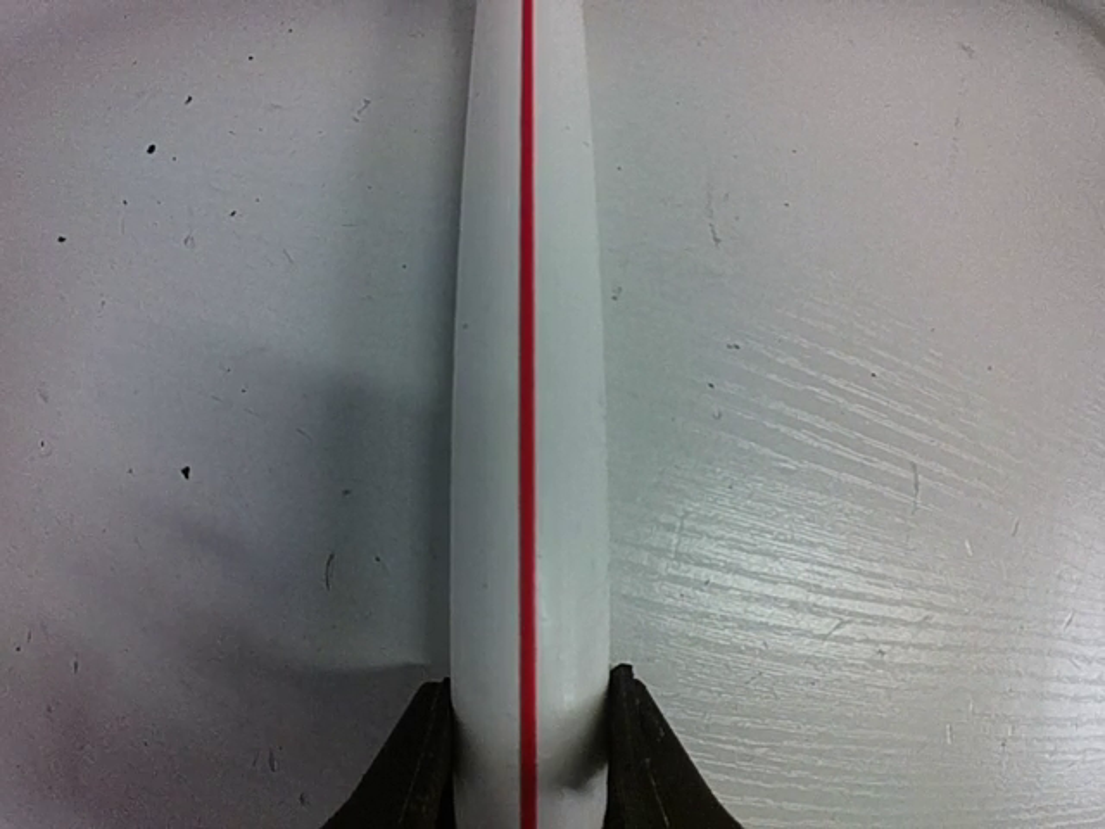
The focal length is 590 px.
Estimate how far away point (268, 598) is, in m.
0.101
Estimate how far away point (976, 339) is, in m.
0.111
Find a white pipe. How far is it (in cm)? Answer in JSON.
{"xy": [570, 631], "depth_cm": 8.6}
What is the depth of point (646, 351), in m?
0.111
